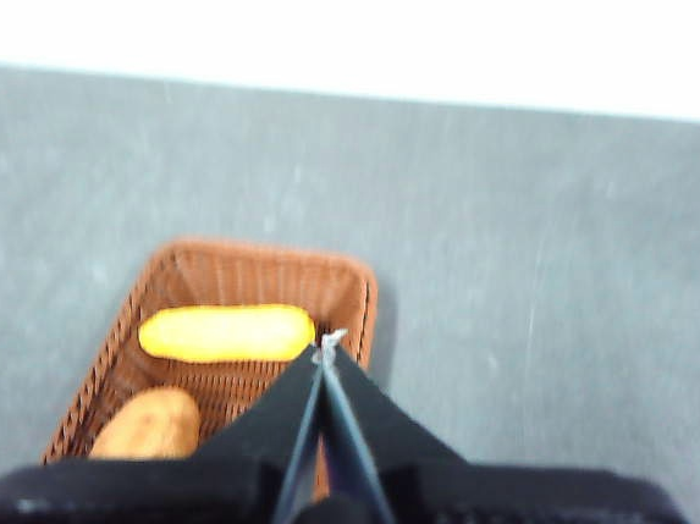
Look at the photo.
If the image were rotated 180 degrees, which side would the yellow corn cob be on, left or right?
right
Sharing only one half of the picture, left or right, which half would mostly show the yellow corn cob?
left
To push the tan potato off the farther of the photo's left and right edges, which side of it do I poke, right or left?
left
